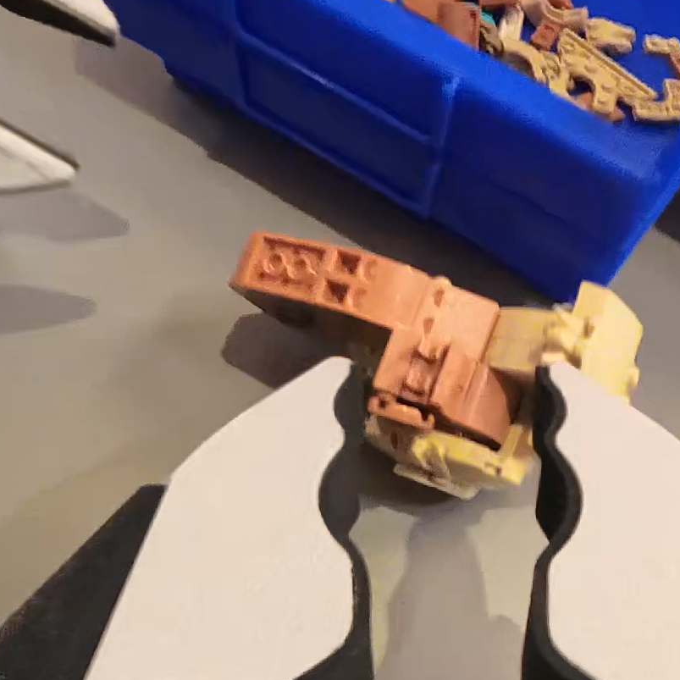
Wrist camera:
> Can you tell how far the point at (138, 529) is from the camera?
89 millimetres
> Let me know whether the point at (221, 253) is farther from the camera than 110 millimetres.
Yes
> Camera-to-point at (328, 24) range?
205 millimetres
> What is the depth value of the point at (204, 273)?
243 millimetres
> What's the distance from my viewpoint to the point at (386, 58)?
198 millimetres
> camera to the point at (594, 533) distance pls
81 millimetres
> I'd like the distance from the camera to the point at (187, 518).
90 millimetres
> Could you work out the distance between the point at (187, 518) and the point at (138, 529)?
6 millimetres
